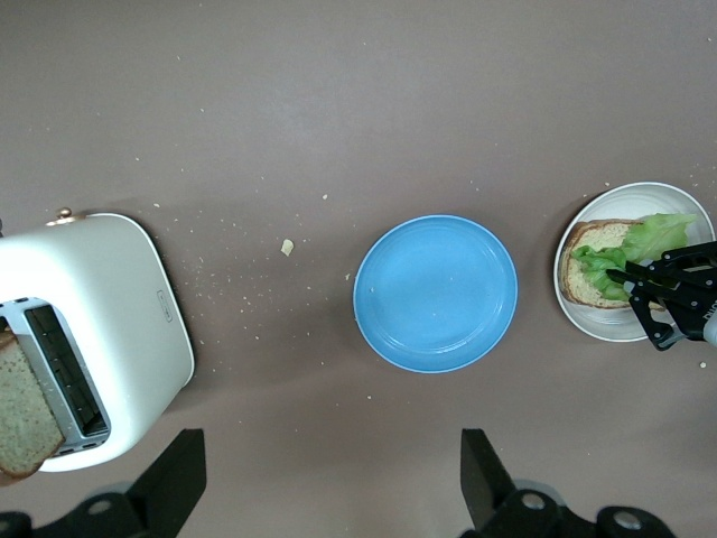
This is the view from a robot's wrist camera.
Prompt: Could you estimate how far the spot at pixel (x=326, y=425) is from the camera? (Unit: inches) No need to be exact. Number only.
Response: 23

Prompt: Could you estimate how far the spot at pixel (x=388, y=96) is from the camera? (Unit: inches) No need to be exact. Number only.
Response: 19

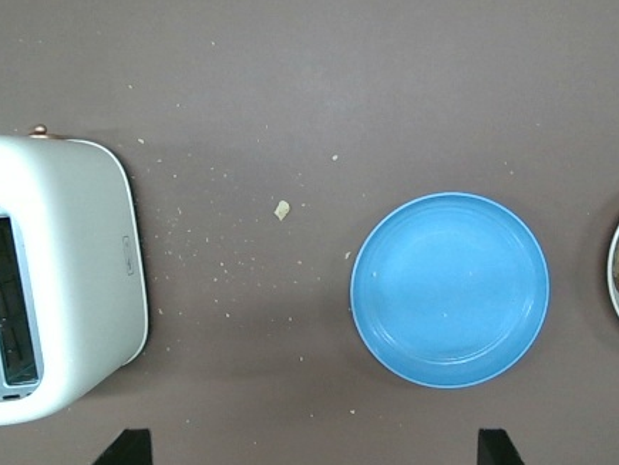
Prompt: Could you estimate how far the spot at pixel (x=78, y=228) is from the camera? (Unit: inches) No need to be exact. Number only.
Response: 18

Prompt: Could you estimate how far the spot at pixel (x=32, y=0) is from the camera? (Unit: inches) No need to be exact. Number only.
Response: 22

